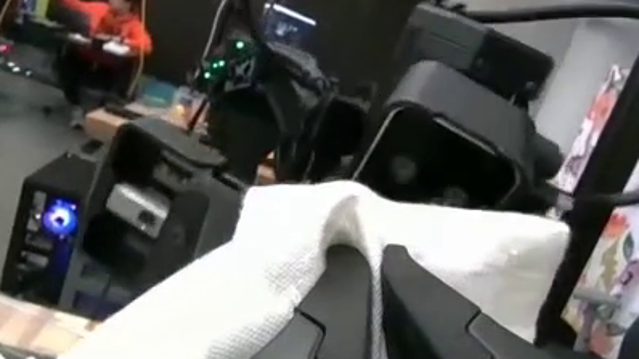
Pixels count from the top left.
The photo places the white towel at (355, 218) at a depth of 0.11 meters.
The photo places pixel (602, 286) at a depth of 2.37 meters.
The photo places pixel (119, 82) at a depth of 3.88 meters.
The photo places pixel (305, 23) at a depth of 3.25 meters.
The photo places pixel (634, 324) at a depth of 2.03 meters.
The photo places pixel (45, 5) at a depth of 3.63 meters.
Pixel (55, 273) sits 1.93 meters from the camera.
